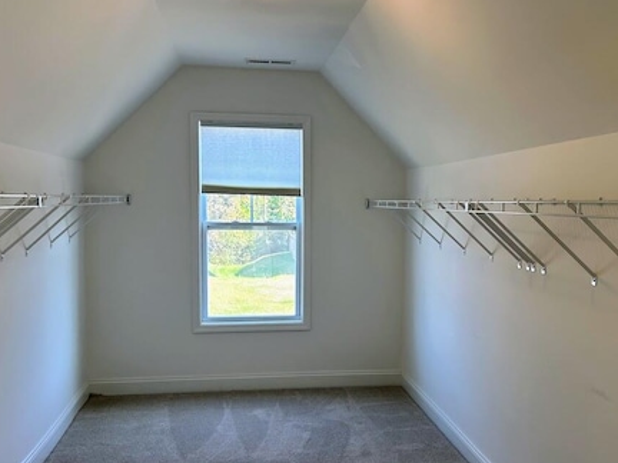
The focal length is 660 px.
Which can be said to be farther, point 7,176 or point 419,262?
point 419,262

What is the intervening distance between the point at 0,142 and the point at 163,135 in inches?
68.4

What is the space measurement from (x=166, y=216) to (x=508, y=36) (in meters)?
3.08

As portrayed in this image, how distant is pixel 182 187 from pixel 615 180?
3243 millimetres

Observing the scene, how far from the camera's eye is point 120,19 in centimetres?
299

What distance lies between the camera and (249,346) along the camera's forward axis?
4.90m

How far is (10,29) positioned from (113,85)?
1462 mm

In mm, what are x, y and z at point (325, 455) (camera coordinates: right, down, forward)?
(90, 1238, 3589)

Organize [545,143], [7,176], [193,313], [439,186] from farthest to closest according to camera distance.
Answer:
1. [193,313]
2. [439,186]
3. [7,176]
4. [545,143]

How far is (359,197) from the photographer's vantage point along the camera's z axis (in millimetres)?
4911

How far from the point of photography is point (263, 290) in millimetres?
4992

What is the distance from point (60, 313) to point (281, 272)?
159cm

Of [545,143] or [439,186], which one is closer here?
[545,143]

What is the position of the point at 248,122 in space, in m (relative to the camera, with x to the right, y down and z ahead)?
(-0.43, -0.78, 4.82)

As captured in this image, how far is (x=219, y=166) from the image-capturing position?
15.9 ft

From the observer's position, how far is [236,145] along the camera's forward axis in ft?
16.0

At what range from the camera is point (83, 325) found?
467 centimetres

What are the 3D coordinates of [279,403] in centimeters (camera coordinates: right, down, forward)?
(-20, 119, 453)

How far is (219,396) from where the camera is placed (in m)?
4.73

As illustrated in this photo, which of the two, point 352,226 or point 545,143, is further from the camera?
point 352,226

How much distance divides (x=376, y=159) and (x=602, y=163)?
2.73 metres

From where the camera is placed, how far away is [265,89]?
4.81 metres

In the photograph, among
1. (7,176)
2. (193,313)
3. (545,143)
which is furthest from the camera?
(193,313)
